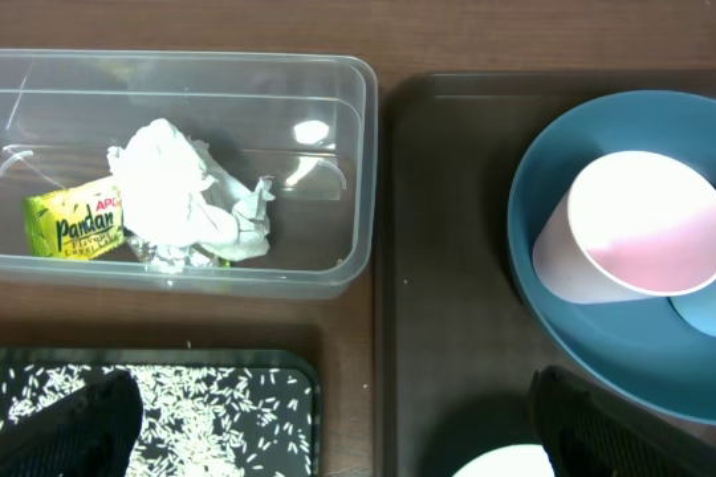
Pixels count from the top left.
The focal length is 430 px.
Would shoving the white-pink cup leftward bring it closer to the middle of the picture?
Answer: Yes
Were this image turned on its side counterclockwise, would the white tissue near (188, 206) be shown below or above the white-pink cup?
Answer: Below
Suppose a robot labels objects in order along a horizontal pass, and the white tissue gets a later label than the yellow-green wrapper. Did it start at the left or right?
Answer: Left
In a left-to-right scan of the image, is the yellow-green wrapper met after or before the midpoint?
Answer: Before
